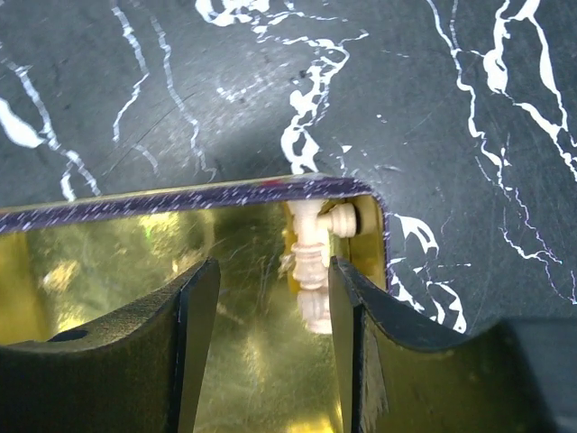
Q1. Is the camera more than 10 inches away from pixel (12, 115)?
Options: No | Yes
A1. No

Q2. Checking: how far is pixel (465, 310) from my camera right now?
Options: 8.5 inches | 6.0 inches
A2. 8.5 inches

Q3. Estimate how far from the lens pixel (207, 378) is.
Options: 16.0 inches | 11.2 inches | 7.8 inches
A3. 7.8 inches

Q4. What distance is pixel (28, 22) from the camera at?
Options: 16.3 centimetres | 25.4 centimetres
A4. 16.3 centimetres

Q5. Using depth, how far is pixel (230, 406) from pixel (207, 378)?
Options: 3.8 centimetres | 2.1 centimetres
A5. 2.1 centimetres

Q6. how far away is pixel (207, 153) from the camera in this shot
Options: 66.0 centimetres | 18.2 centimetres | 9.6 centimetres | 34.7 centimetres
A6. 18.2 centimetres

